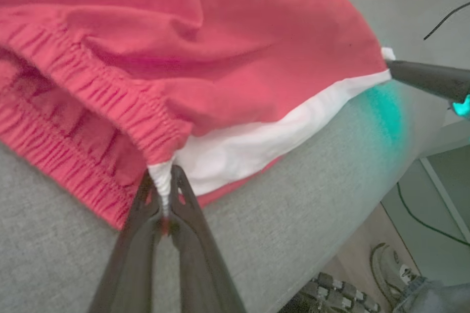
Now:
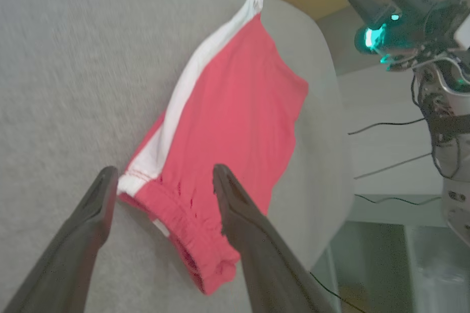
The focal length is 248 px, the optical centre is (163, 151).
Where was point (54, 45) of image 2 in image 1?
out of view
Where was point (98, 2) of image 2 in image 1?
out of view
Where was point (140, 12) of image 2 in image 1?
out of view
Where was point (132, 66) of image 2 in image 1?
out of view
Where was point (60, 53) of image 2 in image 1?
out of view
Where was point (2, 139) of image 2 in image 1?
out of view
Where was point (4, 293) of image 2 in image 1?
out of view
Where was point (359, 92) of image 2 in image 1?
out of view
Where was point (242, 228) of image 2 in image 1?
on the gripper
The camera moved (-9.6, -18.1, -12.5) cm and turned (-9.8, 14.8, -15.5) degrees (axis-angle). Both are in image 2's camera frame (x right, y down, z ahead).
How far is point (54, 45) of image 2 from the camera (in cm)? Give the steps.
Same point in image 1: out of view, so can't triangulate
Depth ≈ 15.6 cm
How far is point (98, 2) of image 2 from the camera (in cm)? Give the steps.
Same point in image 1: out of view, so can't triangulate
Depth ≈ 18.1 cm
